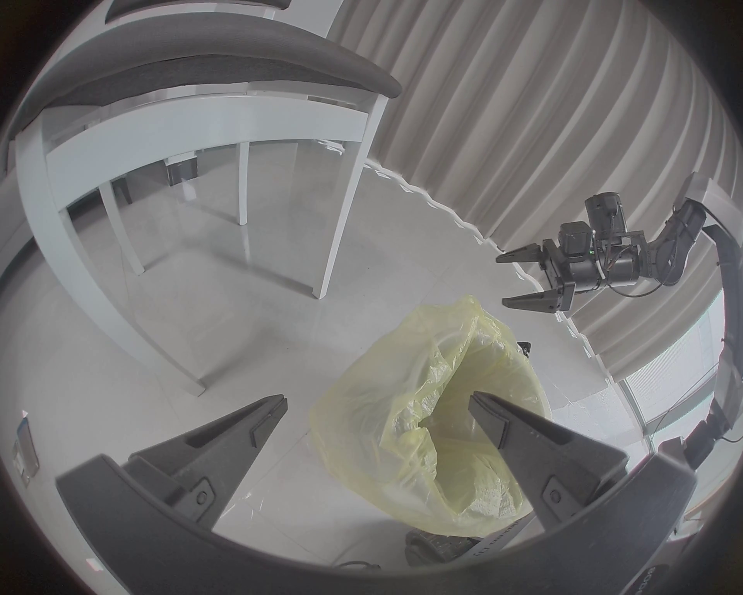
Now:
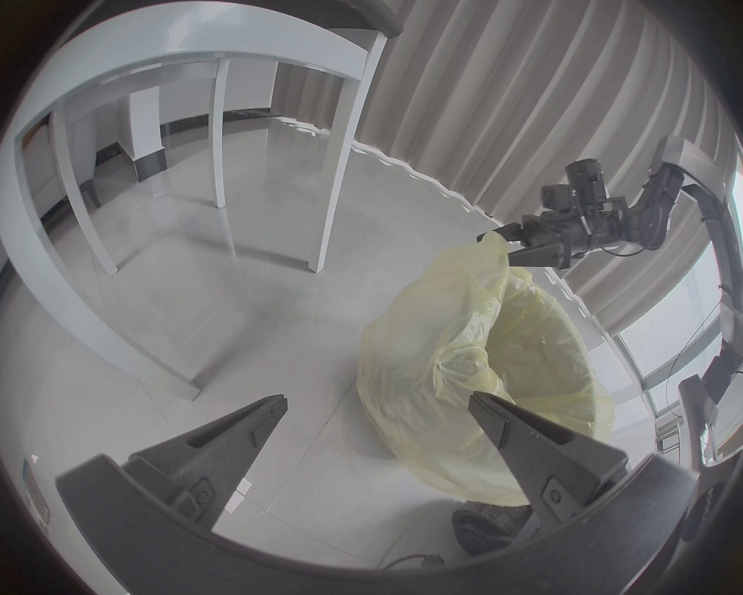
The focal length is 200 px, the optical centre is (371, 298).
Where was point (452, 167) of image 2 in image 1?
[469, 199]
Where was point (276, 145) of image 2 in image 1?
[302, 164]
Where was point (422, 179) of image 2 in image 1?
[439, 208]
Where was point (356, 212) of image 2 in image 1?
[367, 241]
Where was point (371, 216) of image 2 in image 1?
[380, 246]
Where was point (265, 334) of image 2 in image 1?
[267, 349]
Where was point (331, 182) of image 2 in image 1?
[334, 226]
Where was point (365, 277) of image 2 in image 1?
[363, 307]
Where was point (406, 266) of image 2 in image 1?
[404, 299]
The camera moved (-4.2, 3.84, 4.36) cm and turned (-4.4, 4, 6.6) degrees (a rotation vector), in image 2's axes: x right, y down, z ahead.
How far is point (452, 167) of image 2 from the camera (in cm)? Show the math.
Same point in image 1: (469, 199)
Lens distortion: too large to triangulate
Estimated depth ≈ 105.6 cm
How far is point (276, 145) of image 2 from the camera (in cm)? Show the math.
Same point in image 1: (302, 164)
Lens distortion: too large to triangulate
Estimated depth ≈ 86.2 cm
